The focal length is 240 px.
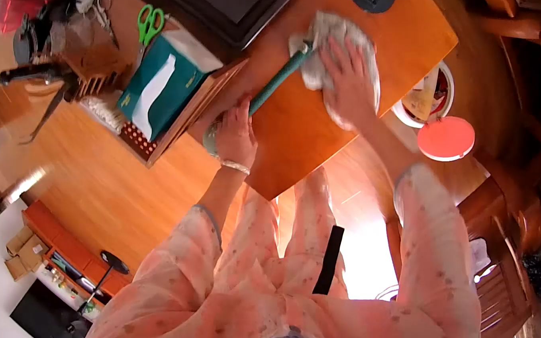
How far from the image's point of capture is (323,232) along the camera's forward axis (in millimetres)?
625

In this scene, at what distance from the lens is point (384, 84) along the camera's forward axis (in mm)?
436

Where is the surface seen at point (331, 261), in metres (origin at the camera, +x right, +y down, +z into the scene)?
(0.138, 0.206, 0.502)

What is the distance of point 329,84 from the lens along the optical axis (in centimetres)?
42.5

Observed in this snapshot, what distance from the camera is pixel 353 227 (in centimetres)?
136.2

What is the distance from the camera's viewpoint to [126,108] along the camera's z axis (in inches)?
12.28

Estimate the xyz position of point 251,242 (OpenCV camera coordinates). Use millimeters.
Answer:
(-48, 194, 625)

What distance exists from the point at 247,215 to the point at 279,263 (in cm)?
21.2

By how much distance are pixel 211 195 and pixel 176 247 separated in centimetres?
12.5

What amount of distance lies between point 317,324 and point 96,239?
2.861 meters

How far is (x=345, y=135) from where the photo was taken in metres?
0.540

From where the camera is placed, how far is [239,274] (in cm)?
54.5

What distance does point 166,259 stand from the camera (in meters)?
0.303

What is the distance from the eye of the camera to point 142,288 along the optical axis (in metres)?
0.231

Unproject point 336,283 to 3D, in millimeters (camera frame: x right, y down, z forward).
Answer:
(165, 276, 527)
